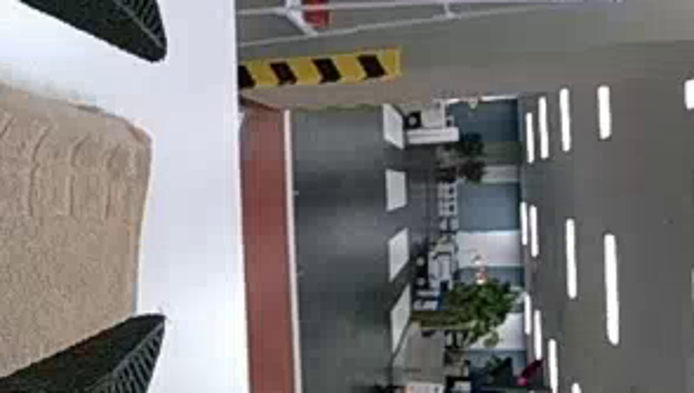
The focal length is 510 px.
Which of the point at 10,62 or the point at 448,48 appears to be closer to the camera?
the point at 10,62

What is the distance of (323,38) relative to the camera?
6.774 ft

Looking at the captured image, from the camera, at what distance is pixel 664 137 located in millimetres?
4175

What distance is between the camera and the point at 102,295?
0.342m

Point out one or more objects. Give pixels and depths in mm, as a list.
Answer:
- towel (45, 224): 300 mm

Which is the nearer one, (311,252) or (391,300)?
(311,252)

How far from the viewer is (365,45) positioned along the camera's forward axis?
80.49 inches

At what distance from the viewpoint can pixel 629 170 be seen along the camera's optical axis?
5158 millimetres

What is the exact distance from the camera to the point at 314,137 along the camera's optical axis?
3.704m

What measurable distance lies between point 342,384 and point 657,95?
3674 mm

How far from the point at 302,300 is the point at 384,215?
3269 millimetres

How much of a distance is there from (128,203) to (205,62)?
192 millimetres

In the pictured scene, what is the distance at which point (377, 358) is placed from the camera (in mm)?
5672

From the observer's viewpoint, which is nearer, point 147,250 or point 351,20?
point 147,250

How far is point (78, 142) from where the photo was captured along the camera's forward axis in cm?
31.6

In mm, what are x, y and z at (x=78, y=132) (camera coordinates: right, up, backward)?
(-163, 39, -314)

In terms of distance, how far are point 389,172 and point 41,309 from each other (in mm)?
6826

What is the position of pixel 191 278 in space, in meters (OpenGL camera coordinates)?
(-0.138, -0.074, -0.464)
